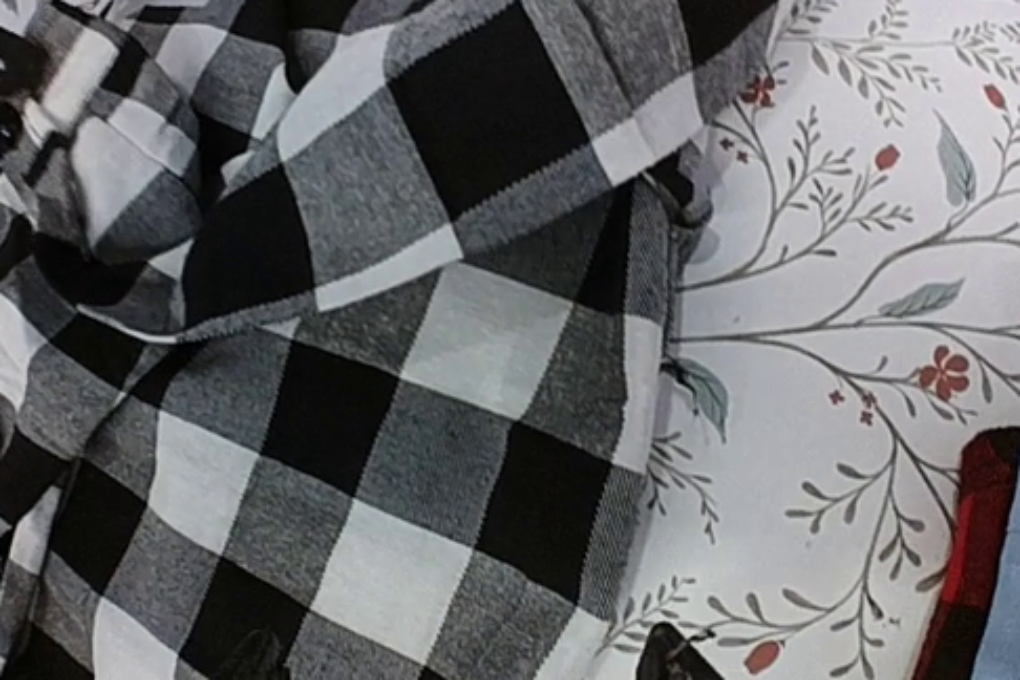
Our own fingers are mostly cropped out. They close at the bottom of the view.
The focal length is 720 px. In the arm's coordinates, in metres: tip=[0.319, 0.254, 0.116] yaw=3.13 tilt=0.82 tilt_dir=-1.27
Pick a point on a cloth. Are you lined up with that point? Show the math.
Cloth: at (290, 357)
Going straight down, the gripper lands at: (567, 602)
Error right in the image ≈ -0.086 m
Error up in the image ≈ 0.075 m
Image right, in the arm's axes = (cos(yaw), sin(yaw)) = (cos(3.13), sin(3.13)) = (-1.000, 0.012)
Image up, in the arm's axes = (-sin(yaw), cos(yaw)) = (-0.012, -1.000)
Move = error right × image right + error up × image up = -0.086 × (-1.000, 0.012) + 0.075 × (-0.012, -1.000) = (0.085, -0.076) m
New position = tip + move = (0.319, 0.254) + (0.085, -0.076) = (0.404, 0.178) m
Distance to move = √(0.085² + (-0.076)²) = 0.114 m
Lined up (within 0.02 m)? 0.114 ≥ 0.02, so no
